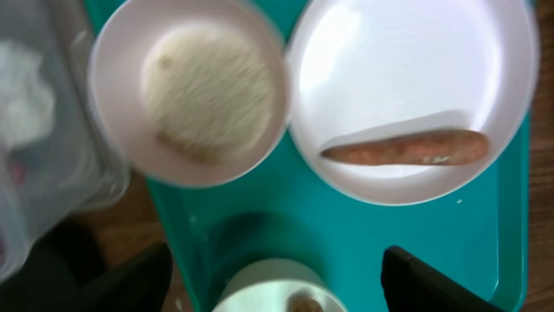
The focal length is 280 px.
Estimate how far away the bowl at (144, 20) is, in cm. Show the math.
Physical size ≈ 11.8 cm
Edge pixels: (89, 93), (287, 93)
Apparent size = 287 - 89 = 198 px
Distance from the camera = focal length · physical size / apparent size = 280 · 11.8 / 198 = 16.7 cm
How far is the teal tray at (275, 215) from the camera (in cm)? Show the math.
Physical size ≈ 31.6 cm
Edge pixels: (159, 216), (526, 214)
Apparent size = √((526 - 159)² + (216 - 214)²) = 367 px
Distance from the camera = focal length · physical size / apparent size = 280 · 31.6 / 367 = 24.1 cm
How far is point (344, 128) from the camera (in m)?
0.23
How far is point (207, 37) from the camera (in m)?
0.20
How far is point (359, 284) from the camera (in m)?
0.27
